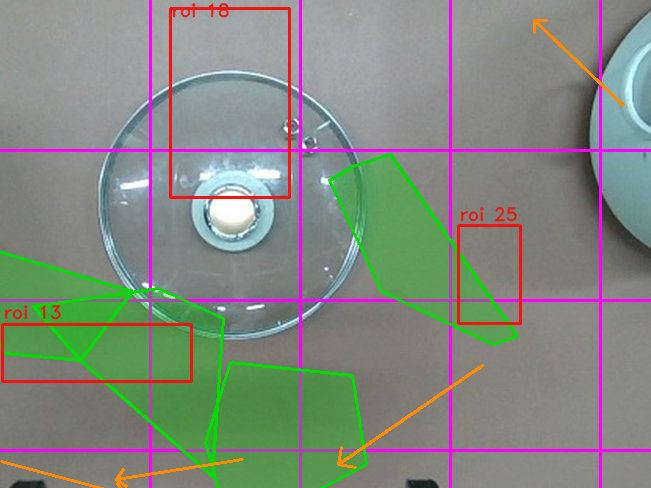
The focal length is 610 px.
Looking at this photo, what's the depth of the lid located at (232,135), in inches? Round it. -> 21
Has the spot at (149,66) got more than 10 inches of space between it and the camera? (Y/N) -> Y.
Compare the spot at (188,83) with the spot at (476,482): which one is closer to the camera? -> spot at (188,83)
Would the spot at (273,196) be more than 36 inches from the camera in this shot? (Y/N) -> N.
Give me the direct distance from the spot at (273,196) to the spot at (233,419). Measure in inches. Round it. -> 9
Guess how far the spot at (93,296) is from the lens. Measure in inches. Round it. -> 21
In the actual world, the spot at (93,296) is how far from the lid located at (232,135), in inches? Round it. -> 8
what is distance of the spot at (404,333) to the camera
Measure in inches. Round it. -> 23
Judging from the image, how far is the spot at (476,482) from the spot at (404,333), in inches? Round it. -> 7
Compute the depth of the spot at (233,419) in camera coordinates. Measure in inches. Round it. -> 22
